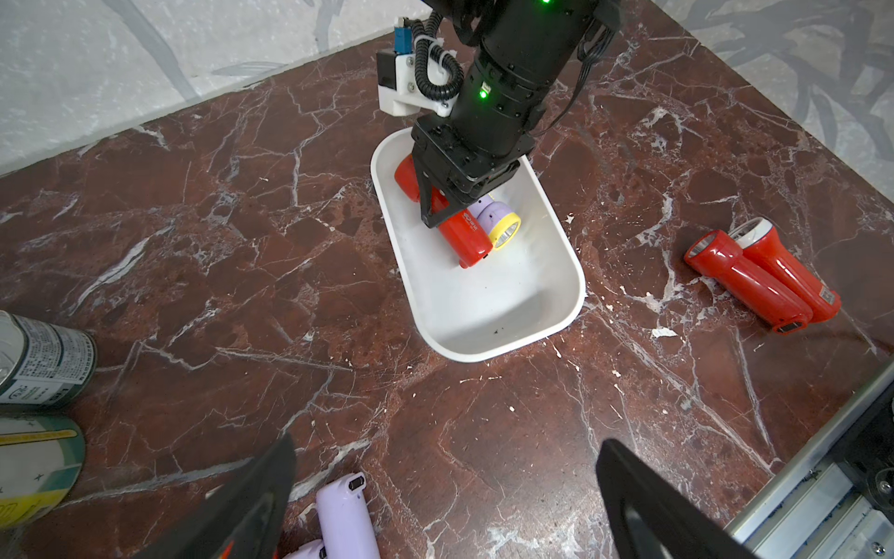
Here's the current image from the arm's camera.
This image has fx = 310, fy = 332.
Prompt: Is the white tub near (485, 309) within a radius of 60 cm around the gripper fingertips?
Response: Yes.

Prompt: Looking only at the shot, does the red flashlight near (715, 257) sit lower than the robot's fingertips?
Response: No.

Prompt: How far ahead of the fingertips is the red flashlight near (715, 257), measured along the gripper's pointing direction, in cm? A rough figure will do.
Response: 25 cm.

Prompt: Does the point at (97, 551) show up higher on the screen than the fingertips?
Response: No.

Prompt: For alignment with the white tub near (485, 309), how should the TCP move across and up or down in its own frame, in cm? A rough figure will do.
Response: 4 cm to the right; 10 cm down.

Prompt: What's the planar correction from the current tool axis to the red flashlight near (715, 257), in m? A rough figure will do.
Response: 0.30 m to the right; 0.05 m down.

